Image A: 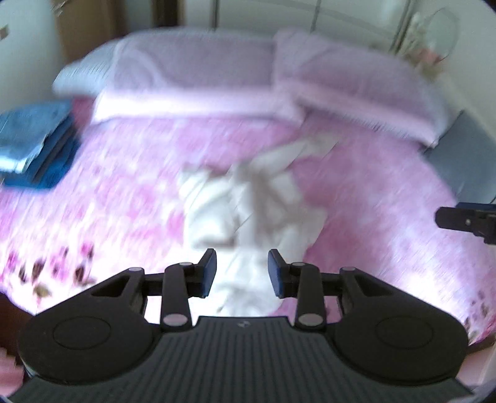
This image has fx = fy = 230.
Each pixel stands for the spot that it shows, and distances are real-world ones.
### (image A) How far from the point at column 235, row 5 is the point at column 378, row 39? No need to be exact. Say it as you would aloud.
One hundred thirty-five centimetres.

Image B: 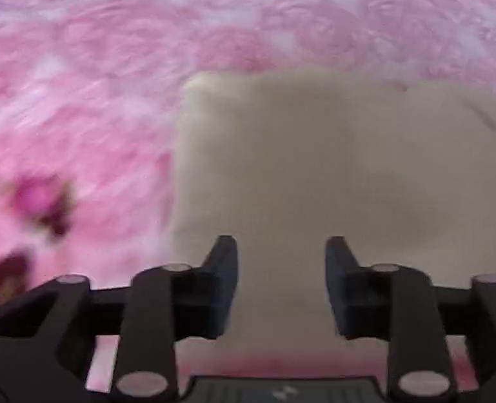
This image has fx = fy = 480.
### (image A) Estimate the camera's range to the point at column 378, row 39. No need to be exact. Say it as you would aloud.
One hundred forty-eight centimetres.

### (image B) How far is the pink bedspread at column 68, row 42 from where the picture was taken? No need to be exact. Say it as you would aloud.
Thirty-five centimetres.

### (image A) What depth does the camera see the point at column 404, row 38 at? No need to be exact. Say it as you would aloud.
One hundred twenty centimetres.

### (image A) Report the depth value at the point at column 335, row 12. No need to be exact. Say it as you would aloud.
One hundred thirty-nine centimetres.

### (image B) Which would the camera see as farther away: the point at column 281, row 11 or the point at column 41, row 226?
The point at column 281, row 11.

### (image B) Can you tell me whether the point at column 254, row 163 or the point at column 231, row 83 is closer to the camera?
The point at column 254, row 163.

